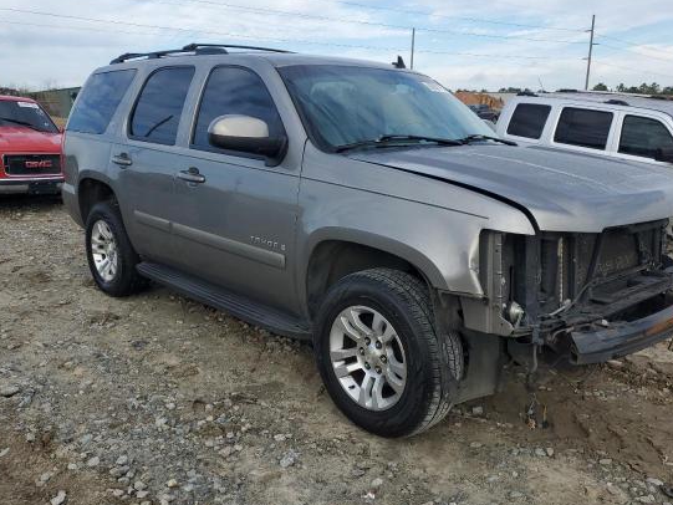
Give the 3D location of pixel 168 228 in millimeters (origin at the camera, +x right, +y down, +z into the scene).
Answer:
(-1179, -170, 4462)

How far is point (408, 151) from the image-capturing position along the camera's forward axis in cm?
349

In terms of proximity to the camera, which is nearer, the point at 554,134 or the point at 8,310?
the point at 8,310

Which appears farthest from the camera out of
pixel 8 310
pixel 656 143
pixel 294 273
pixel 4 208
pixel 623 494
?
pixel 4 208

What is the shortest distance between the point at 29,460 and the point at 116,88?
3.22m

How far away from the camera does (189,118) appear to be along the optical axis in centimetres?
425

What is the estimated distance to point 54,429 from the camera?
332 cm

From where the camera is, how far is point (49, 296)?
5.55 meters

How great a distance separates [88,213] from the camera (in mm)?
5612

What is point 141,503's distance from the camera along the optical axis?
2725 millimetres

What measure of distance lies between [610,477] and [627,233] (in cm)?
115

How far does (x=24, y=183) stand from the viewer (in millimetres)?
9547

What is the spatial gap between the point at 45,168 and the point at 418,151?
26.2 ft

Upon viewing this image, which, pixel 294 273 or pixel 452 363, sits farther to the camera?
pixel 294 273

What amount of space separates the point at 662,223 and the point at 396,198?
1.50m

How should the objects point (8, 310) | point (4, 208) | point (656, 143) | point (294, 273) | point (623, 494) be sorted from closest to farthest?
point (623, 494)
point (294, 273)
point (8, 310)
point (656, 143)
point (4, 208)

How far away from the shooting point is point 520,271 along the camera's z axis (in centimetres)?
277

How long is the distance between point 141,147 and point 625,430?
144 inches

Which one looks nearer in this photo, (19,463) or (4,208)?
(19,463)

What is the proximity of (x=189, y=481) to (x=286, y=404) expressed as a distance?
2.80ft

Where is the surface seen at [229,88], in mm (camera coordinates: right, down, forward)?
(-680, -1038, 4057)

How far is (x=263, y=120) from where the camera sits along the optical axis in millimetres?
3726

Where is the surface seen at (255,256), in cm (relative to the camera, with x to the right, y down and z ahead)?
(-48, 3, 377)
